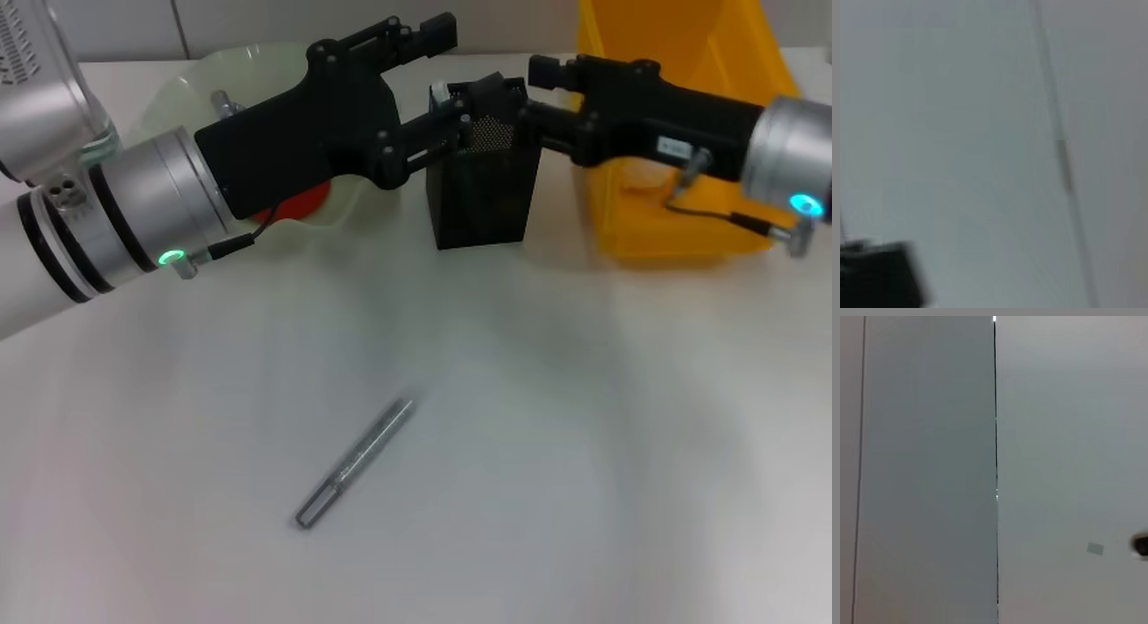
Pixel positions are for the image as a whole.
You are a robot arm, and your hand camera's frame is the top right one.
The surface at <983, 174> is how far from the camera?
61.1 centimetres or so.
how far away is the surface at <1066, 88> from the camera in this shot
Approximately 50.9 centimetres.
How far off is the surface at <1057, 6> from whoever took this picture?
It's roughly 49.3 centimetres from the lens.
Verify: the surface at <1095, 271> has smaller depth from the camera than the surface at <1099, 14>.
No.
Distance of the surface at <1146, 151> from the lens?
Roughly 47.4 centimetres from the viewpoint.
